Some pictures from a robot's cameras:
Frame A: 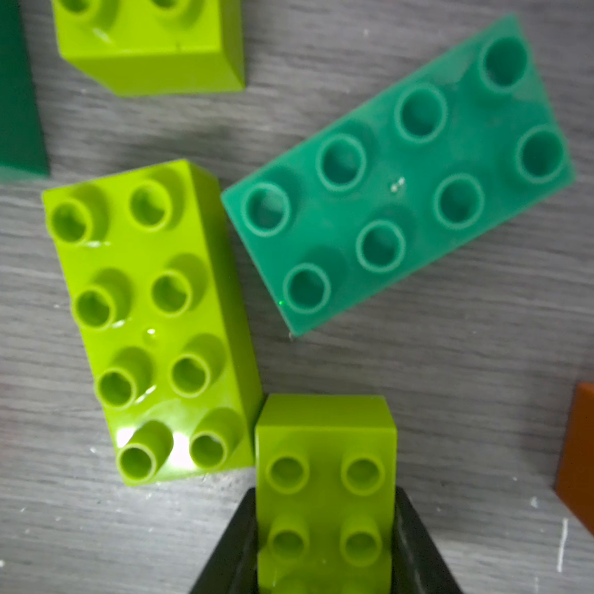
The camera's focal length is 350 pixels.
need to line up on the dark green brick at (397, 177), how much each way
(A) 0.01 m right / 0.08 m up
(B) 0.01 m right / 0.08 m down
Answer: A
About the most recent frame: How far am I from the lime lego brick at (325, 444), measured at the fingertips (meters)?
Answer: 0.03 m
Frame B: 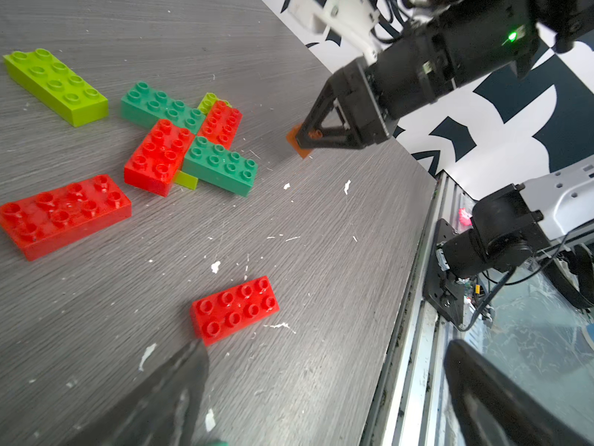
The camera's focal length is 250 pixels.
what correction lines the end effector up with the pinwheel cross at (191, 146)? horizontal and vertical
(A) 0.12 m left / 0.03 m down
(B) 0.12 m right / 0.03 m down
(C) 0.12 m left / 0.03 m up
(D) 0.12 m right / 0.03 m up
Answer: C
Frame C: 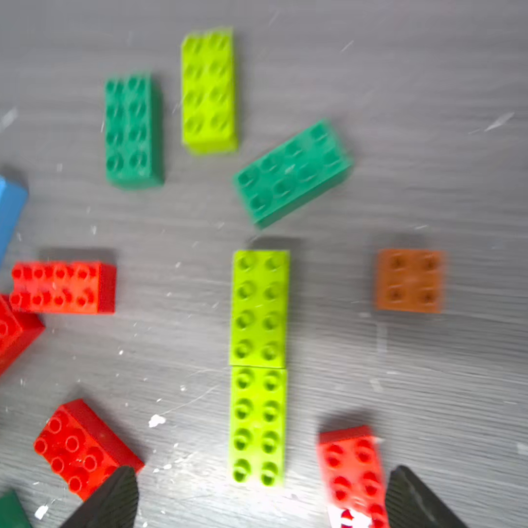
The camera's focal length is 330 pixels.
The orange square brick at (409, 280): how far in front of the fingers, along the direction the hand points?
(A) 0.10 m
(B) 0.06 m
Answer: A
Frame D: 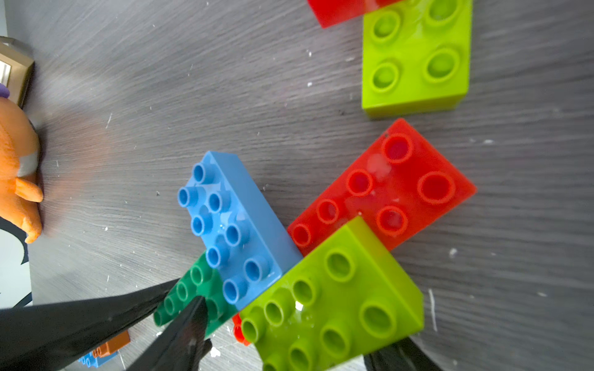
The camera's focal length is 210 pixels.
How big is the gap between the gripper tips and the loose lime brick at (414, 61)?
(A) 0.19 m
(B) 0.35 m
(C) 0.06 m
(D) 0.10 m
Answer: D
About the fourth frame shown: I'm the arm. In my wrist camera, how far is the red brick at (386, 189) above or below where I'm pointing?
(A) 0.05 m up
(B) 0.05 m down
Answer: A
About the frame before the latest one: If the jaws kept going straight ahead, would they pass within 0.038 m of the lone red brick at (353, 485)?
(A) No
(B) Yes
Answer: A
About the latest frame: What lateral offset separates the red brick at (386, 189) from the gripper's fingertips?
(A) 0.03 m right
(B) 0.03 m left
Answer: A
